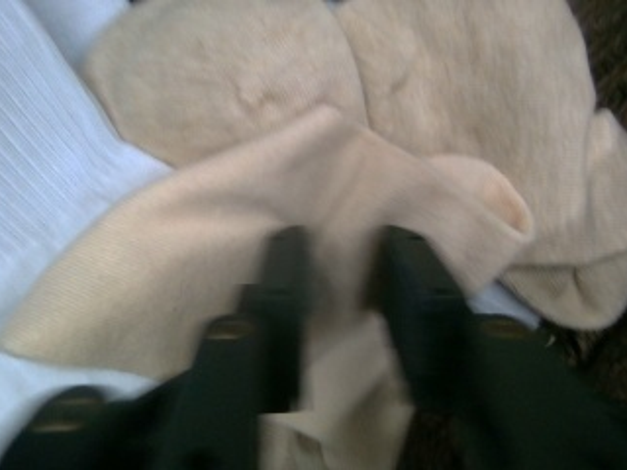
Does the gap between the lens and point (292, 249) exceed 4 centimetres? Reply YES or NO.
YES
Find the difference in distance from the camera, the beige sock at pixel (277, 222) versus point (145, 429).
~2.5 centimetres
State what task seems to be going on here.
The gripper seems to be handling or picking up soft fabric items, perhaps to sort laundry.
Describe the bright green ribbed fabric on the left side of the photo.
The ribbed fabric on the left is white or pale blue, not green.
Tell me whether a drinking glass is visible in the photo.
No, there isn't one.
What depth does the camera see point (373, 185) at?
~8.8 centimetres
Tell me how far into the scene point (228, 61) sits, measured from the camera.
~9.7 centimetres
